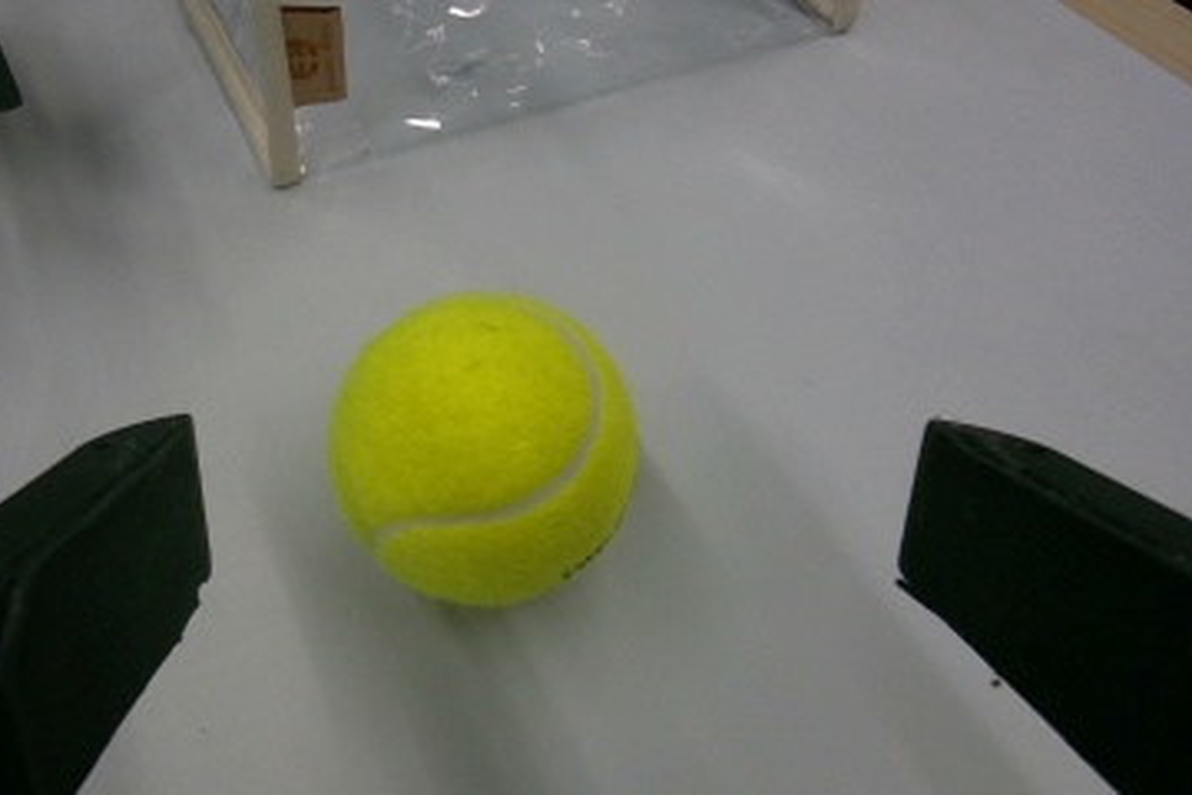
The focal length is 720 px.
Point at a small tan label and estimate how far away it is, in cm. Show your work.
Location: (306, 71)
Edge pixels: (288, 56), (341, 53)
Size in pixels = sqrt((341 - 288)^2 + (56 - 53)^2) = 53 px
Real size: about 1.6 cm
Depth = focal length * real size / size in pixels = 720 * 1.6 / 53 = 21.7 cm
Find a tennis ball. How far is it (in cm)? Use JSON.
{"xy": [481, 438], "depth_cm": 12.6}
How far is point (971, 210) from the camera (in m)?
0.25
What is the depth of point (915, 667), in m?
0.17
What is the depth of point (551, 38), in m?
0.30
